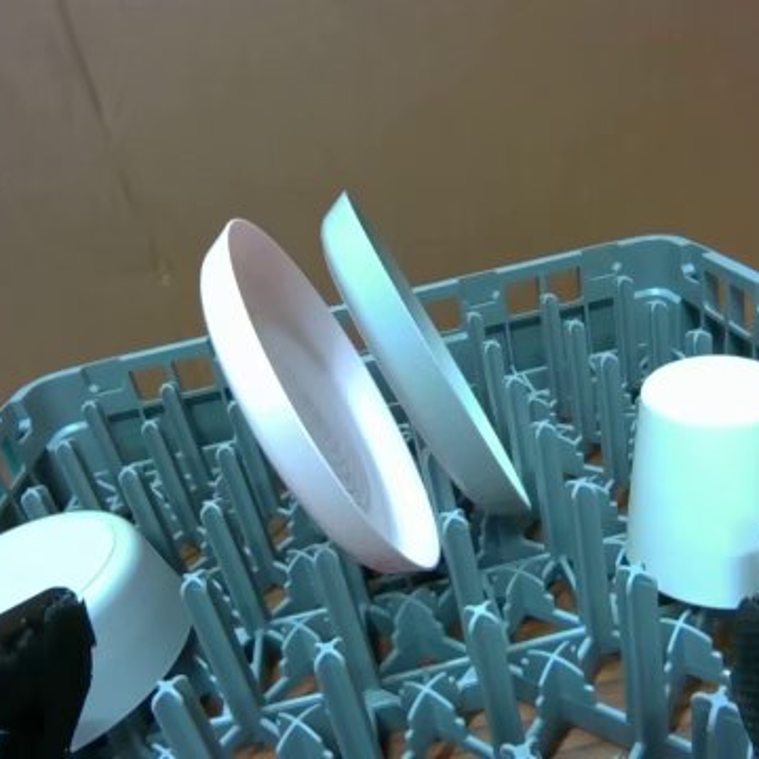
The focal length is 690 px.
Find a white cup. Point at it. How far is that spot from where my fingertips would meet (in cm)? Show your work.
Where the fingertips would meet: at (408, 627), depth ≈ 9.5 cm
White cup: at (717, 471), depth ≈ 25.6 cm
Forward = object depth − fingertip depth = 25.6 − 9.5 = 16.1 cm
Right of the fingertips ≈ 11.6 cm
Down from the fingertips ≈ 0.1 cm
Total distance = √(forward² + right² + down²) = √(16.1² + 11.6² + 0.1²) = 19.8 cm
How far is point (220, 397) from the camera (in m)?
0.52
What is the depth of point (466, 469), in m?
0.29
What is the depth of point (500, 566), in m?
0.35
